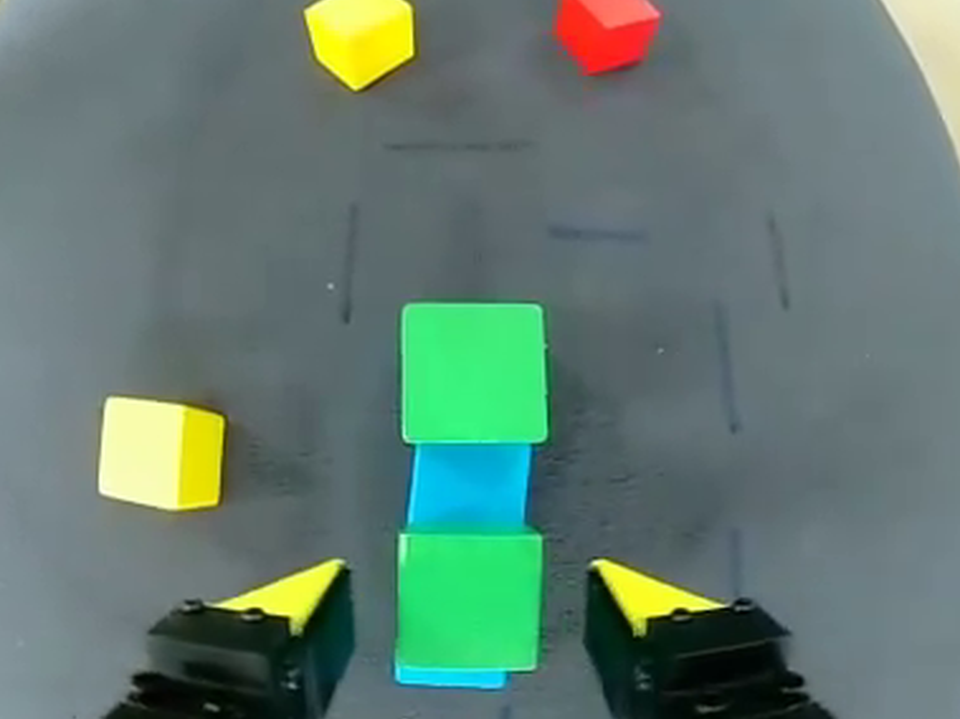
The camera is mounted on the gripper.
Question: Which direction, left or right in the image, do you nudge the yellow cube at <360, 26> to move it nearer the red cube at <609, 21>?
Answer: Right.

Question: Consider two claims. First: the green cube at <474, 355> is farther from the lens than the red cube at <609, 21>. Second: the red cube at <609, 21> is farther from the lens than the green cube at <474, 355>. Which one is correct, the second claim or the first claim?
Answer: The second claim.

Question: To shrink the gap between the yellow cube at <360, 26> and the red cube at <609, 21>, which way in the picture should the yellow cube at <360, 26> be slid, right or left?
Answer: Right.

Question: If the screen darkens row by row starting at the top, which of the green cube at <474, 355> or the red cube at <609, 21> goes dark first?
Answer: The red cube.

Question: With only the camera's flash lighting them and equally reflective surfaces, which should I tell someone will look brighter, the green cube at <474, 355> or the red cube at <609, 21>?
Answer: The green cube.

